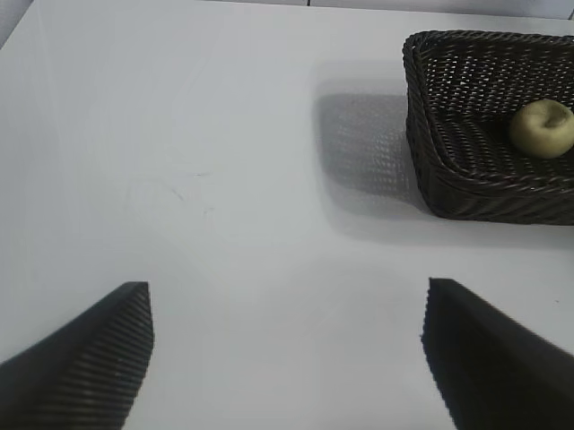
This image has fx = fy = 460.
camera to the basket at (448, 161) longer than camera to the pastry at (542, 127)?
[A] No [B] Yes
[A] No
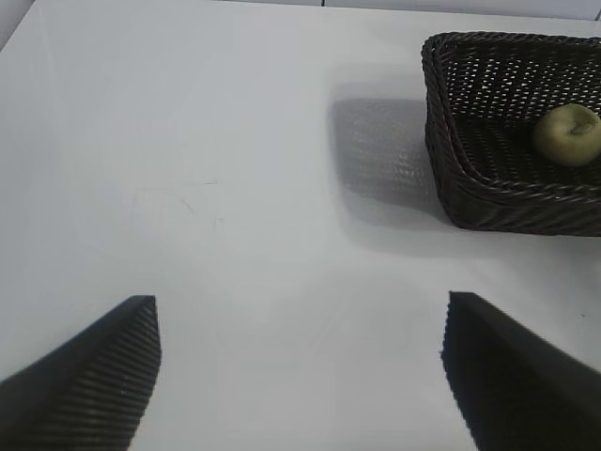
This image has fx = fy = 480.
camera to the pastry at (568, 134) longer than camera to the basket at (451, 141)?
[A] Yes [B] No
[A] Yes
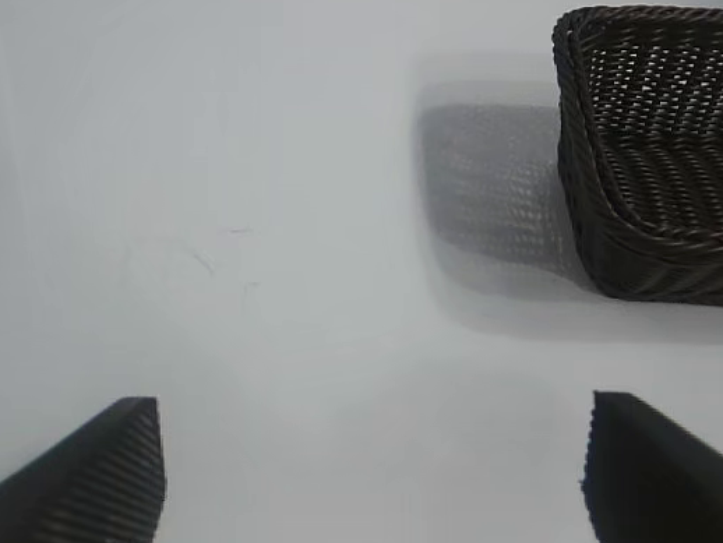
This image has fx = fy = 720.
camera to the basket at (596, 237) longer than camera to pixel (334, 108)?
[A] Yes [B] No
[B] No
